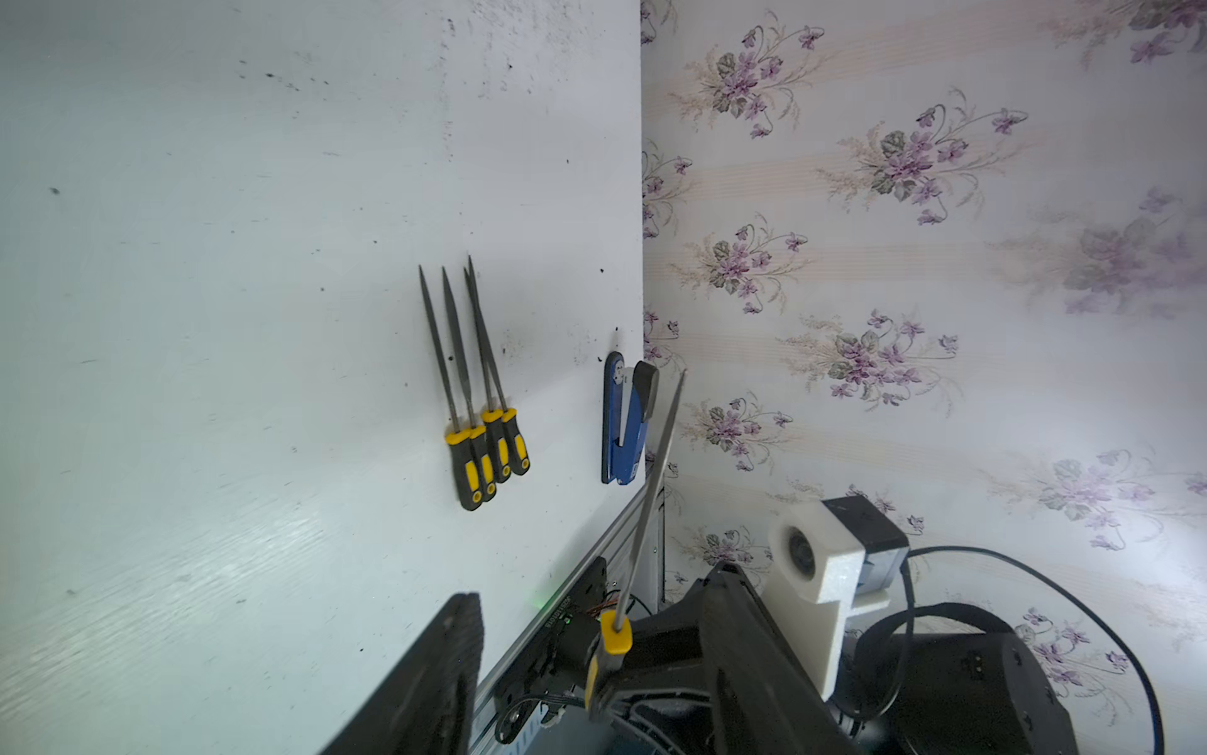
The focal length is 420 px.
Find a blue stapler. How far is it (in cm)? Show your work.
Position in the image: (630, 384)
Edges: (624, 484), (631, 368)
Size in pixels = sqrt((631 - 624)^2 + (484 - 368)^2) = 116 px
Real size ≈ 13.9 cm
Distance = focal length * real size / size in pixels = 420 * 13.9 / 116 = 50.3 cm
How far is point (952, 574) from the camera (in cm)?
56.4
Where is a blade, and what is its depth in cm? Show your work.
Position in the image: (421, 276)
Edges: (419, 266), (457, 431)
Size in pixels = sqrt((457 - 419)^2 + (431 - 266)^2) = 169 px
Real size ≈ 11.4 cm
Distance = focal length * real size / size in pixels = 420 * 11.4 / 169 = 28.3 cm
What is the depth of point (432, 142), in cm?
28.2
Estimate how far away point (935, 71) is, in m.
0.448
